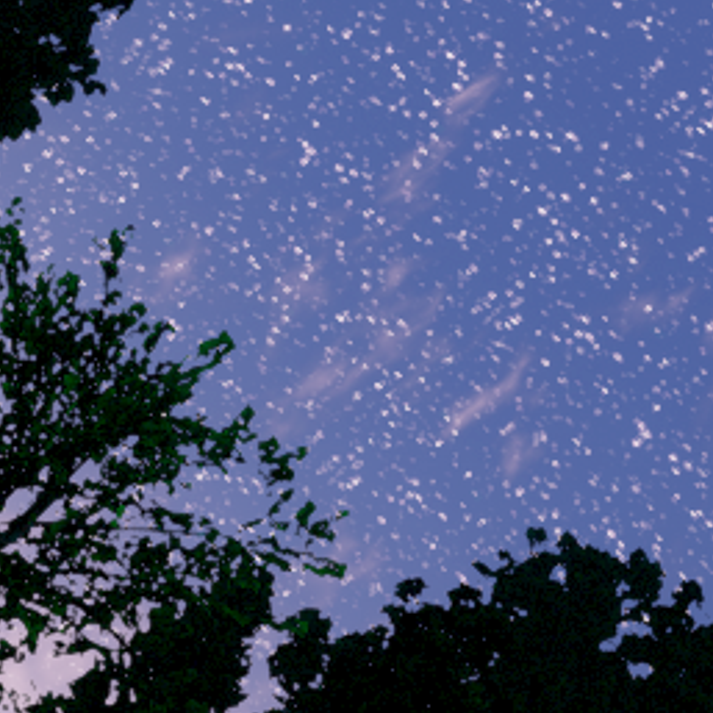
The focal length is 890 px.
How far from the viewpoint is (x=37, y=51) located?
42.9m

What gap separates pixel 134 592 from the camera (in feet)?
84.2

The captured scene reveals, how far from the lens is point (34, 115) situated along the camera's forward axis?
1776 inches

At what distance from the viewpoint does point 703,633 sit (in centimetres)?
5478
